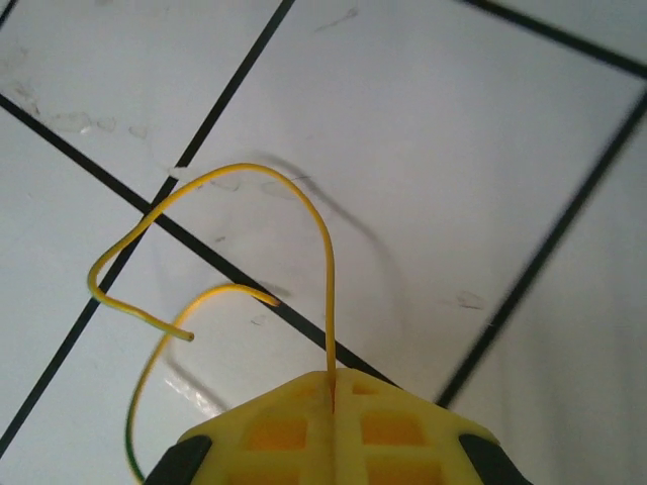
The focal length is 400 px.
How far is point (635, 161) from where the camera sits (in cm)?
9.5

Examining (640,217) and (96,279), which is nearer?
(640,217)

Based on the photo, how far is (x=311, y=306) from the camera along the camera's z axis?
10.9 centimetres

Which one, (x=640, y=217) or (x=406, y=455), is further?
(x=640, y=217)

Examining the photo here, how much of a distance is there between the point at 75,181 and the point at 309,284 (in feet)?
0.288

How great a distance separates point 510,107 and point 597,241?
4.0 centimetres

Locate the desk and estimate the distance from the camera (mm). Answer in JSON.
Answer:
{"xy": [455, 151], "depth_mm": 105}

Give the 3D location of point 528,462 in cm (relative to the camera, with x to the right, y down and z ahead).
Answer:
(4.8, 5.1, 9.3)

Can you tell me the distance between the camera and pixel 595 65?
99 mm

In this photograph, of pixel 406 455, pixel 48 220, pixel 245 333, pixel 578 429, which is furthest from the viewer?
pixel 48 220

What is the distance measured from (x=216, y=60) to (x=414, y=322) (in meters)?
0.099

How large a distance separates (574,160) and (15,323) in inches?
6.83

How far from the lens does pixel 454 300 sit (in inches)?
3.96

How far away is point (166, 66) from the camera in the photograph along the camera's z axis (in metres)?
0.129

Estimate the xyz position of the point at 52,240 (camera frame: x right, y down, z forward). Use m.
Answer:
(-0.090, -0.002, 0.131)

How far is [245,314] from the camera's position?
0.113 metres

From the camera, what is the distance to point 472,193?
0.103 meters

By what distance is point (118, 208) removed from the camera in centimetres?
12.6
